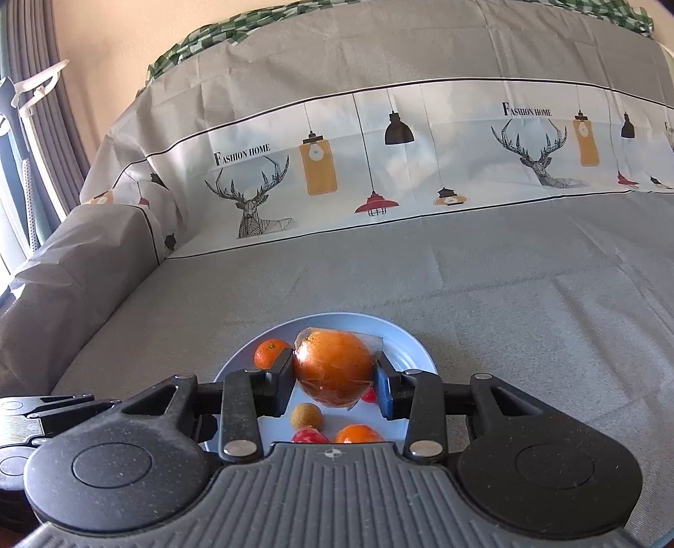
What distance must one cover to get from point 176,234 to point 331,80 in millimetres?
472

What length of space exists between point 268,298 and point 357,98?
1.394 ft

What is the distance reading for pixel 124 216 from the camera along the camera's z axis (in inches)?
18.86

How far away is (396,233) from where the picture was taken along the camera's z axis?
0.480m

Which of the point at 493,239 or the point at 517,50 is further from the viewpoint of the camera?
the point at 517,50

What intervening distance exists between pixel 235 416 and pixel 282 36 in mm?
708

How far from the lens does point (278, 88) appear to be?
1.806 ft

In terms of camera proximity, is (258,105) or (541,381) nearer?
(541,381)

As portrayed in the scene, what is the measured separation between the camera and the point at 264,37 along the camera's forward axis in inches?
20.22

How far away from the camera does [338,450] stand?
0.057 meters

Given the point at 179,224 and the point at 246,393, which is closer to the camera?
the point at 246,393

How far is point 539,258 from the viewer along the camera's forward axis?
35.0cm

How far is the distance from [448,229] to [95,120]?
3.681 feet

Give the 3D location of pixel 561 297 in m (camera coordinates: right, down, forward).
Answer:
(0.256, 0.016, 0.288)

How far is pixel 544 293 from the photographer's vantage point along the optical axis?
0.301 m

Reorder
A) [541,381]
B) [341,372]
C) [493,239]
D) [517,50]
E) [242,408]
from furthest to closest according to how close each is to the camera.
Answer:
[517,50] > [493,239] > [541,381] > [341,372] > [242,408]

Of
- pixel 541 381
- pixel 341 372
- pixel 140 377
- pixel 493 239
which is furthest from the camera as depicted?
pixel 493 239

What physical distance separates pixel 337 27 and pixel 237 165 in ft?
1.217

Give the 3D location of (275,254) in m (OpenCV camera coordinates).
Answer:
(-0.096, -0.048, 0.516)

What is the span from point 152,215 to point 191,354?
1.076 ft

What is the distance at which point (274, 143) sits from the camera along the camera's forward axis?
0.600 meters

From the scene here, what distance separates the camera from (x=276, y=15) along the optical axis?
52.4cm

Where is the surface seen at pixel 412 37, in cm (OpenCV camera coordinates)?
(15.9, -49.7, 48.0)
